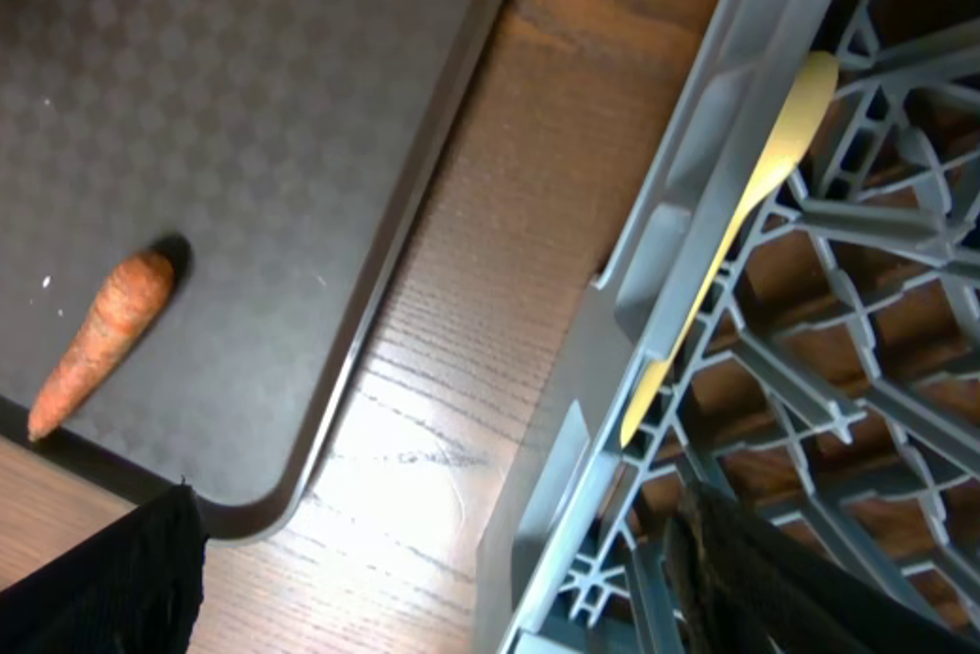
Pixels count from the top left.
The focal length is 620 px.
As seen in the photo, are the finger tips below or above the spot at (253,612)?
Above
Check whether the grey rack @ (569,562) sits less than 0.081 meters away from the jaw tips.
No
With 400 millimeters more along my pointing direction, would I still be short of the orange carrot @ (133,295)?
No
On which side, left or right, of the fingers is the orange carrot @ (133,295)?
Left
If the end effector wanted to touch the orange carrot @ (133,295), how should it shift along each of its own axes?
Left 0.132 meters, down 0.035 meters, forward 0.177 meters
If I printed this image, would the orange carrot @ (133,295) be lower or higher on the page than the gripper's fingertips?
Higher
